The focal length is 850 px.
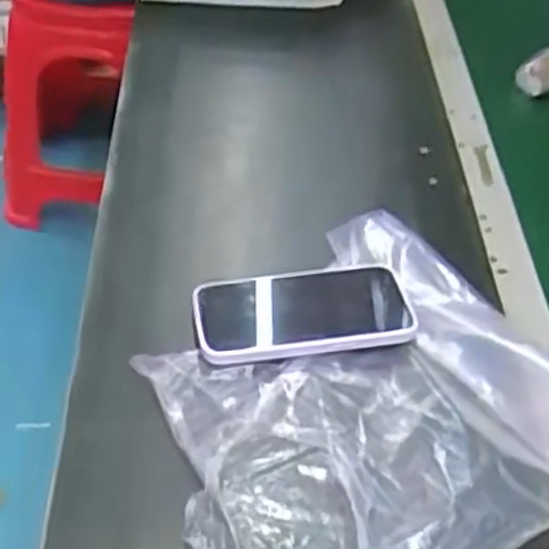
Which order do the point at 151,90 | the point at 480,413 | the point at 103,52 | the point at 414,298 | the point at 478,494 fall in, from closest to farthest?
the point at 478,494, the point at 480,413, the point at 414,298, the point at 151,90, the point at 103,52

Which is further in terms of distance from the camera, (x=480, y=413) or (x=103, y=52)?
(x=103, y=52)

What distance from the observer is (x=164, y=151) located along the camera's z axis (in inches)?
32.23

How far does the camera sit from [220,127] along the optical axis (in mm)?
816

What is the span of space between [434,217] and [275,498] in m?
0.320

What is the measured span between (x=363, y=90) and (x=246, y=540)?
46.5cm

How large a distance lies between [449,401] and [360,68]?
14.64 inches

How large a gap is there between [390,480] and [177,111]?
1.516 ft

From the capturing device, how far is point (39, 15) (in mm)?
1509

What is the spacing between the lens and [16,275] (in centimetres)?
164.4

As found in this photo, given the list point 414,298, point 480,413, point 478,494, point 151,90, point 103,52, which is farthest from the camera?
point 103,52

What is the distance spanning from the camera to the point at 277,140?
0.813m

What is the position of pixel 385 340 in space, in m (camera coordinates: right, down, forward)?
(0.075, 0.046, 0.585)

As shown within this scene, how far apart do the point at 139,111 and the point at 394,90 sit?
0.784 feet

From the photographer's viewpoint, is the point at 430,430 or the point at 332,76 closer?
the point at 430,430

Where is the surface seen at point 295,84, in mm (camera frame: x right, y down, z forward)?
(19, -180, 828)

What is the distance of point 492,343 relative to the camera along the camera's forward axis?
0.570 meters

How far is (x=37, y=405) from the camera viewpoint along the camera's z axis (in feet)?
5.132

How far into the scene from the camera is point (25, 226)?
1.766m

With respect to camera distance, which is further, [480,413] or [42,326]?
[42,326]

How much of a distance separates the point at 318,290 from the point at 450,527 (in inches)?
8.35

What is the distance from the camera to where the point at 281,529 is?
487mm

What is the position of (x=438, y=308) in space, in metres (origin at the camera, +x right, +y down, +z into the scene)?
(0.114, 0.025, 0.605)
